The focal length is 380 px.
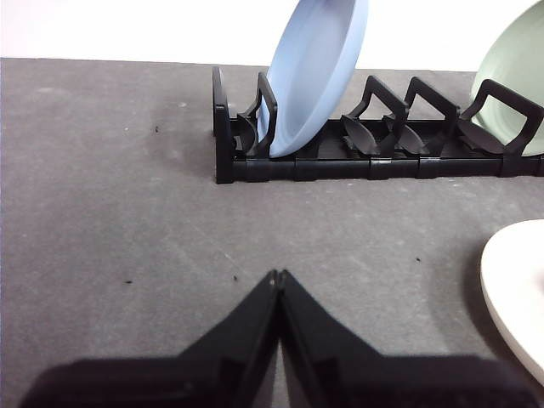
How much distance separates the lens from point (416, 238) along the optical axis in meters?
0.33

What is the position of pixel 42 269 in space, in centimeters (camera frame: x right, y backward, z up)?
(-16.5, -27.1, -4.6)

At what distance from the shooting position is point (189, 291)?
0.27 metres

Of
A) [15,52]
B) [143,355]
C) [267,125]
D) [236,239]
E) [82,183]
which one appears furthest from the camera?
[15,52]

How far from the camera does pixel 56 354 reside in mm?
221

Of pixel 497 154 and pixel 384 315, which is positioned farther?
pixel 497 154

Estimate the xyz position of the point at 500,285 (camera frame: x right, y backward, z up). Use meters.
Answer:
(0.155, -0.271, -0.056)

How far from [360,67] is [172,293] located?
0.64m

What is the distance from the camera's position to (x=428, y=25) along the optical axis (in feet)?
2.40

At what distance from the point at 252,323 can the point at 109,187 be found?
308mm

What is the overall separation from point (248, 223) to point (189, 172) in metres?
0.10

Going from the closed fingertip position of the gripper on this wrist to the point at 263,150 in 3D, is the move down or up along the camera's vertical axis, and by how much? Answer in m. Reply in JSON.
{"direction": "up", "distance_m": 0.081}

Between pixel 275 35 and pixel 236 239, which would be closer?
pixel 236 239

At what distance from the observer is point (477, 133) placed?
476 millimetres

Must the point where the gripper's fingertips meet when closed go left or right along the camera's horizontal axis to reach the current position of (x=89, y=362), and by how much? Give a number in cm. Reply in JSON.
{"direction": "left", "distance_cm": 2.8}

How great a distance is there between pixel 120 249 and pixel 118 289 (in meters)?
0.04

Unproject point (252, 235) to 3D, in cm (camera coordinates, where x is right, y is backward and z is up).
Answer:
(-2.1, -31.9, -2.6)

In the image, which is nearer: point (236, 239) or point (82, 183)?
point (236, 239)

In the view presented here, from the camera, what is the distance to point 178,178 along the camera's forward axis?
14.90 inches

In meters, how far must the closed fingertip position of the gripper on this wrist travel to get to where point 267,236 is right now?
0.19

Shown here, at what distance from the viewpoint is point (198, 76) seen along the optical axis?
2.053 ft

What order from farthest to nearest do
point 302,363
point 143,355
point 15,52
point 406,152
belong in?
1. point 15,52
2. point 406,152
3. point 143,355
4. point 302,363

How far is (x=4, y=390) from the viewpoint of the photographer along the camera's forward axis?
0.20 metres

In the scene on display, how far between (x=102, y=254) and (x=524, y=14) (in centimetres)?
55.0

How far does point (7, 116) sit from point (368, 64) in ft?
1.98

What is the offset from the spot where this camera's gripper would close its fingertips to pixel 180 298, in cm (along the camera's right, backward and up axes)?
(-6.5, -12.7, -3.7)

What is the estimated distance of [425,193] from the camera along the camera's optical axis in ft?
1.30
